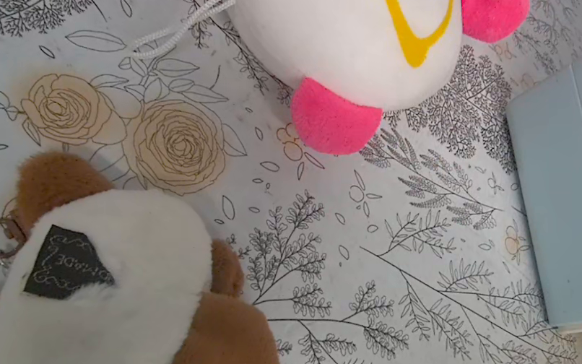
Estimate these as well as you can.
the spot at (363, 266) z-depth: 227 mm
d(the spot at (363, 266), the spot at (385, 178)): 47 mm
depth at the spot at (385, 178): 249 mm
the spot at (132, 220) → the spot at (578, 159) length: 222 mm
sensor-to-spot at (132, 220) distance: 158 mm
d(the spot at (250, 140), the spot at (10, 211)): 93 mm
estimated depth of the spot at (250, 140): 223 mm
